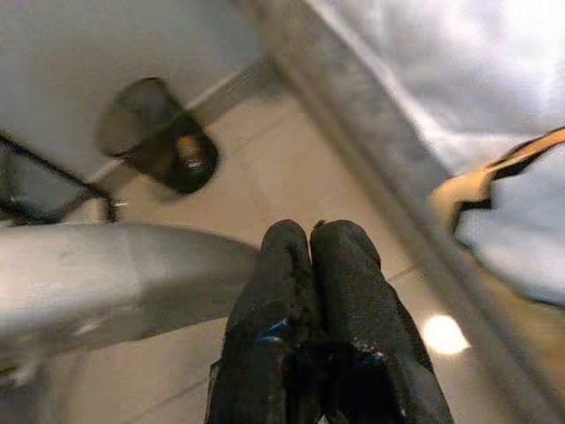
From the lens, point x=504, y=269 is about 17.2 centimetres away.
In this photo, of point x=42, y=29 and point x=530, y=44, the more distant one is point x=42, y=29.
Of point x=463, y=223 and point x=368, y=64, the camera is farther from point x=368, y=64.
